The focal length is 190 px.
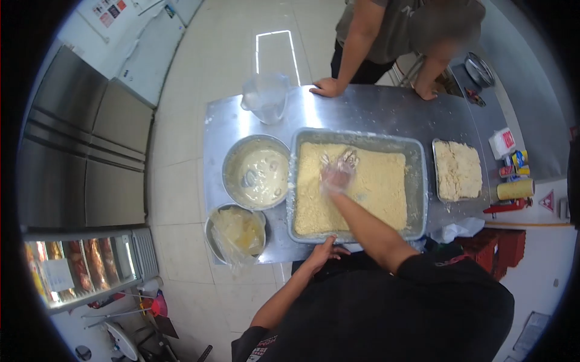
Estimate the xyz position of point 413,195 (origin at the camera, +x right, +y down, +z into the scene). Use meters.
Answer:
(0.395, 0.048, 0.563)

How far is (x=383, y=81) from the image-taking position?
1625mm

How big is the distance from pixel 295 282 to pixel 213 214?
32.8cm

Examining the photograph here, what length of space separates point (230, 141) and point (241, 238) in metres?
0.374

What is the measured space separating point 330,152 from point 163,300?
95.28 inches

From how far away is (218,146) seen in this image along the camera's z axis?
0.679 meters

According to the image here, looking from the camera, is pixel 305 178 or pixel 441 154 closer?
pixel 305 178

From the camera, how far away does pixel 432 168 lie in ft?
2.252

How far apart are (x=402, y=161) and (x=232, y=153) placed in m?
0.614

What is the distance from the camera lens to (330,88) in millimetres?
691

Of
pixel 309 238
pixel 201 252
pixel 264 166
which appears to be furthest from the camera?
pixel 201 252

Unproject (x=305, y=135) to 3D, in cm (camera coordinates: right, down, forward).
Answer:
(1.4, -14.5, 56.2)

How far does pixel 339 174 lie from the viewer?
542 millimetres

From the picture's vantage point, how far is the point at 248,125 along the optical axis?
0.700 meters

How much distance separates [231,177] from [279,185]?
174 millimetres

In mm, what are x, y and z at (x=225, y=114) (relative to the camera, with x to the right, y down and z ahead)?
(-320, -284, 700)

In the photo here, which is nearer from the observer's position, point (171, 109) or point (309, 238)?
point (309, 238)

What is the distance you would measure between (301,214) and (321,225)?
8.1 centimetres

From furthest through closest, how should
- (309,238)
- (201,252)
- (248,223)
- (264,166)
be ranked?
(201,252) > (264,166) > (248,223) > (309,238)

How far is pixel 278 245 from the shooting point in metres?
0.642

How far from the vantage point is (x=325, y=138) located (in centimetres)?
57.6

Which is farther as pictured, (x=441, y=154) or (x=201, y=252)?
(x=201, y=252)

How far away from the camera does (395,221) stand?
608mm
